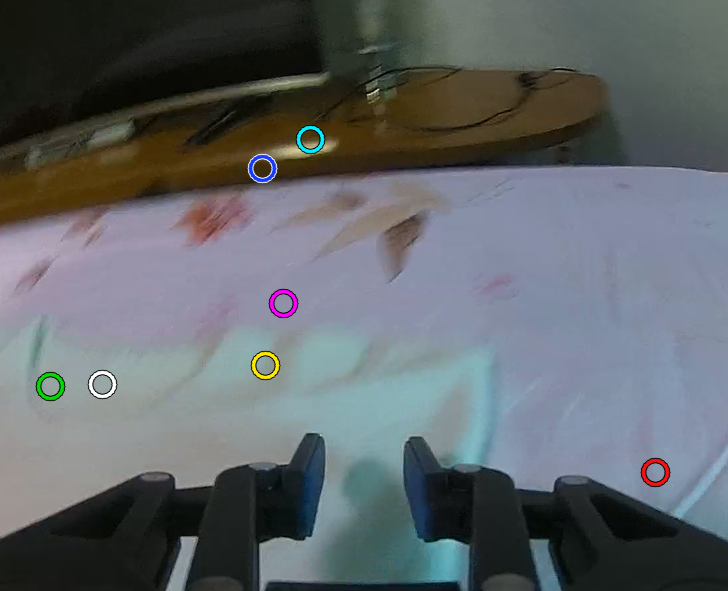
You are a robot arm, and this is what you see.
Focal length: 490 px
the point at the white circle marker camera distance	0.25 m.
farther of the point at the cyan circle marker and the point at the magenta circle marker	The point at the cyan circle marker.
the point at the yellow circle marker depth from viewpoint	0.24 m.
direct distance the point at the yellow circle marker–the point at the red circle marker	0.19 m.
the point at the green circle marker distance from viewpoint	0.25 m.
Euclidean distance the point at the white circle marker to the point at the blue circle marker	0.49 m.
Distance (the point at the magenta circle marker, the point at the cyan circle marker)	0.49 m.
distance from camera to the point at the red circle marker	0.17 m.
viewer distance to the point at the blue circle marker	0.68 m.
